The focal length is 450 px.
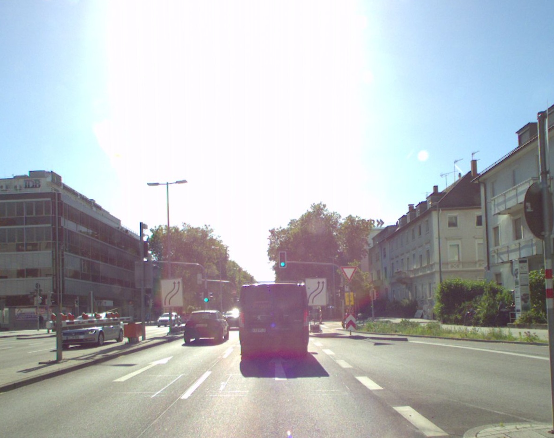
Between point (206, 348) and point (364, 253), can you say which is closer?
point (206, 348)

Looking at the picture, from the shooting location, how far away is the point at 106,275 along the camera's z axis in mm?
71004

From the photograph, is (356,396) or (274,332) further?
(274,332)

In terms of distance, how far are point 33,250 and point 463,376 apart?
58.6 metres

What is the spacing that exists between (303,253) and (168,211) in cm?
5212

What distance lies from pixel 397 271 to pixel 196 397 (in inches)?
2093

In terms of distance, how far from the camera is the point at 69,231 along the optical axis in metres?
59.6

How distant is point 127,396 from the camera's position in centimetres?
744

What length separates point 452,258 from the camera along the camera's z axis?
157 feet

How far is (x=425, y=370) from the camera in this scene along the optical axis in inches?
378

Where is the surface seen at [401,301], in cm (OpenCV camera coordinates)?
(1513, 998, 5460)

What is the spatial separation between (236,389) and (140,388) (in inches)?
73.5

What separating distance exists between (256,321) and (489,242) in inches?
1154

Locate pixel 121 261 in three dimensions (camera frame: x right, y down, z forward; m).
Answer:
(-27.30, 7.45, 78.93)

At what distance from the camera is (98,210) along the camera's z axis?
258 feet

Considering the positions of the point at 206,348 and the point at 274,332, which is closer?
the point at 274,332

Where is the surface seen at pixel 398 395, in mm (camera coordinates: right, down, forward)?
(2022, 2875, 7194)

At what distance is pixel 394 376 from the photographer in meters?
9.16

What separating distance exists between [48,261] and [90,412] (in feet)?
183

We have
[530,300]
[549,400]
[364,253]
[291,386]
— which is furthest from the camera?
[364,253]

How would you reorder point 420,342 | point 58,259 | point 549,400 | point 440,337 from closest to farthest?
point 549,400 → point 420,342 → point 440,337 → point 58,259

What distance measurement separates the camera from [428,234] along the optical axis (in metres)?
50.7

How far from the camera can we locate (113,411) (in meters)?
6.32
